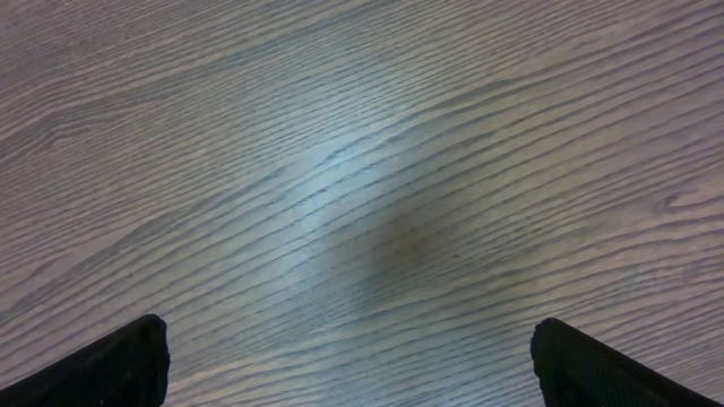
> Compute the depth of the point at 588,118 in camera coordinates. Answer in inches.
10.0 in.
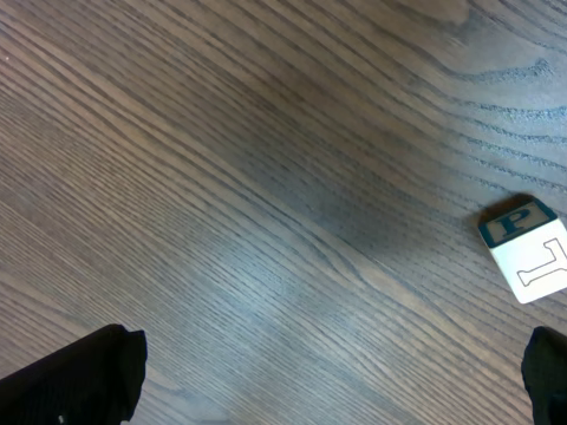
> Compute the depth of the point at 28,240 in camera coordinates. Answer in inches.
10.5 in.
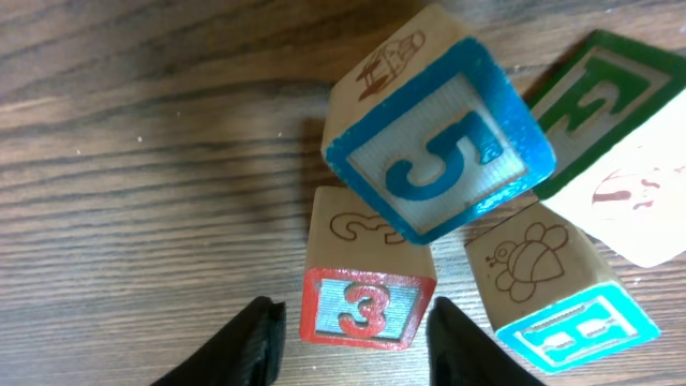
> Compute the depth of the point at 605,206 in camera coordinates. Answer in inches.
2.5 in.
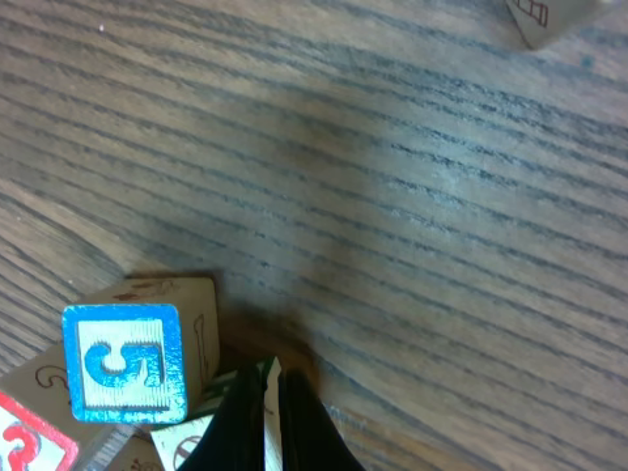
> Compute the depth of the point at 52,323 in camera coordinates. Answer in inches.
5.1 in.
